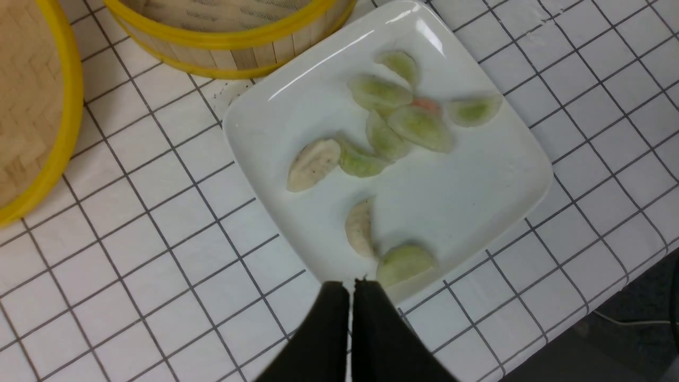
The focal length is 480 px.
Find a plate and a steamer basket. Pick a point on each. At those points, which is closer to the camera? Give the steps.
Plate: at (453, 197), depth ≈ 42.7 cm
Steamer basket: at (223, 38), depth ≈ 38.4 cm
Comparison: 38.4 < 42.7
Closer: steamer basket
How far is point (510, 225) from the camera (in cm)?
41.3
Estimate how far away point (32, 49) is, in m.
0.398
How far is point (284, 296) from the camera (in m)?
0.417
